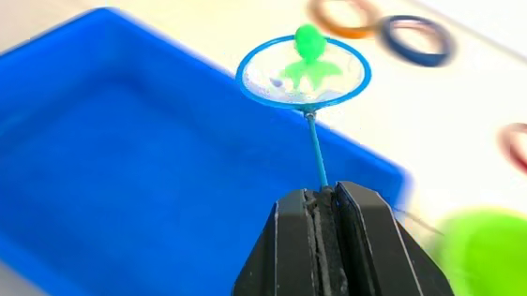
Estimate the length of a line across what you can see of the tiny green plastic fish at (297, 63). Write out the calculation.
True span ≈ 2.5 cm
Edge pixels: (281, 74), (324, 47)
Span in pixels = √((324 - 281)² + (74 - 47)²) = 51 px
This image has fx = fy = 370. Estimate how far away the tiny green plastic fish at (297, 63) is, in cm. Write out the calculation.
Depth = focal length × true span / span in pixels = 370 × 2.5 / 51 = 18.1 cm
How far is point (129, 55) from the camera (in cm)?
29.3
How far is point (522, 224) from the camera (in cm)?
25.4
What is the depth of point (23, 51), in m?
0.24
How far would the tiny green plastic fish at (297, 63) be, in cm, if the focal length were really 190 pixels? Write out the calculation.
Depth = focal length × true span / span in pixels = 190 × 2.5 / 51 = 9.3 cm
